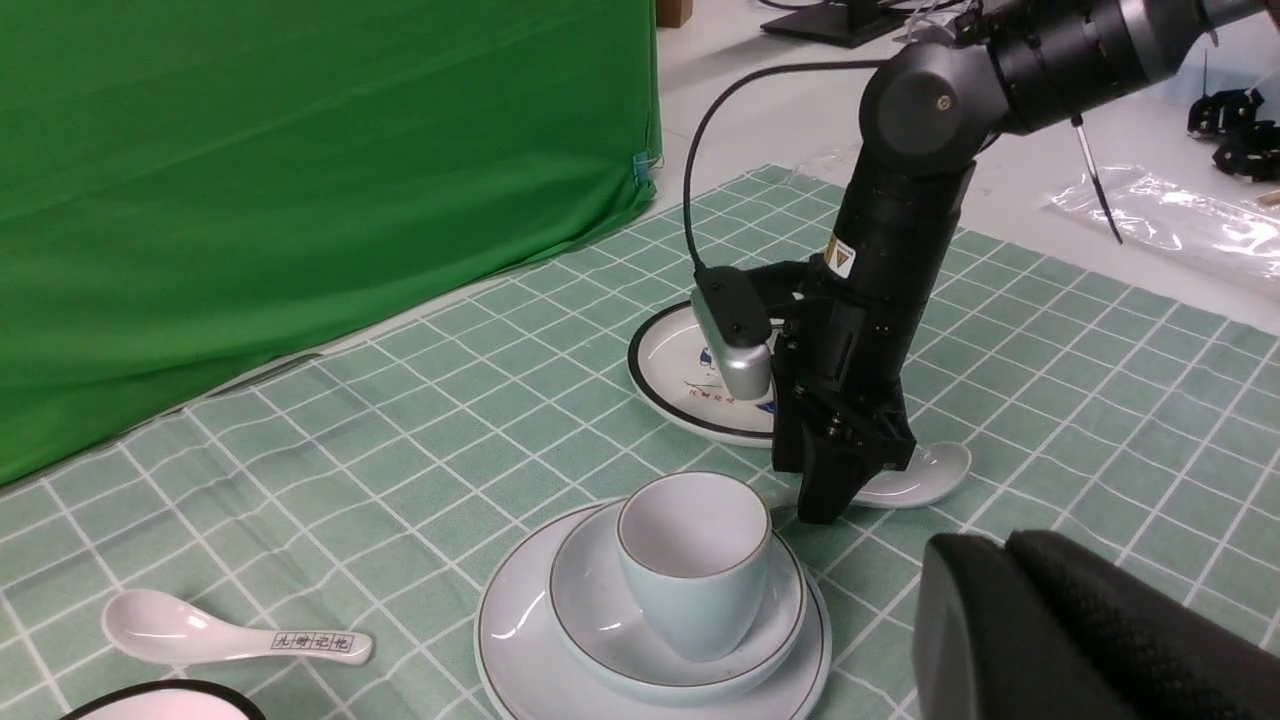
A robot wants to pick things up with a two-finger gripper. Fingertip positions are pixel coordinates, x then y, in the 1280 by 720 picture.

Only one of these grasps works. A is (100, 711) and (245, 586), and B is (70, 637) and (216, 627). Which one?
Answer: A

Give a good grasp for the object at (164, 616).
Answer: [[116, 701], [198, 582]]

